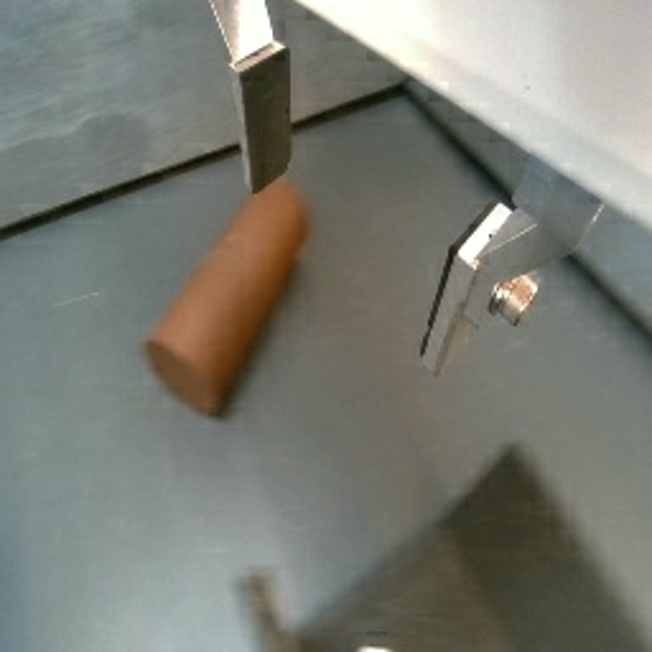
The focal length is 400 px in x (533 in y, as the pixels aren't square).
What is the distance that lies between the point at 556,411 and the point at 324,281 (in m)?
0.136

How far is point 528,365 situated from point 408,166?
0.146 m

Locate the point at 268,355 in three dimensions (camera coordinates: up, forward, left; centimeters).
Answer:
(-1.1, 21.9, 2.7)

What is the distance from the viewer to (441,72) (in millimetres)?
76

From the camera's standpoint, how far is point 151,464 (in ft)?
0.621

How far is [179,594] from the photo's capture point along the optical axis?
0.162 metres

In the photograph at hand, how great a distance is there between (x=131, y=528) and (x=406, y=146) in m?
0.271

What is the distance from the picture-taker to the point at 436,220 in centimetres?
27.2

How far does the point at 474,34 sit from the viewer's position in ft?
0.226

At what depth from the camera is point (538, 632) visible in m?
0.137

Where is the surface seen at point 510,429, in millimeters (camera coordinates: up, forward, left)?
(-37, 195, -94)

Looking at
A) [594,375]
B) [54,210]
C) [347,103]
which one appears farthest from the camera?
[347,103]

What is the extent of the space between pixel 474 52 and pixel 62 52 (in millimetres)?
299

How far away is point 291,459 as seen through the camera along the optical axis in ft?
0.622

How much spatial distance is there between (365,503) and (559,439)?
98mm

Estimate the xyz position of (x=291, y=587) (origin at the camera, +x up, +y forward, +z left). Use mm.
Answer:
(-79, 162, 11)

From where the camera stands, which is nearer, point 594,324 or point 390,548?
point 390,548

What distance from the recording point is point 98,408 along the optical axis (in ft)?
0.671

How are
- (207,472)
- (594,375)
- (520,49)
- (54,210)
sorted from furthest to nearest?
(54,210)
(594,375)
(207,472)
(520,49)

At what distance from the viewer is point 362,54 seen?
33.3cm

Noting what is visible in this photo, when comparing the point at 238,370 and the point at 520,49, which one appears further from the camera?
the point at 238,370

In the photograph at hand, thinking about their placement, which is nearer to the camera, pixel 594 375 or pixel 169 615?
pixel 169 615

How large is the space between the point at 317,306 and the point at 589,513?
0.501ft
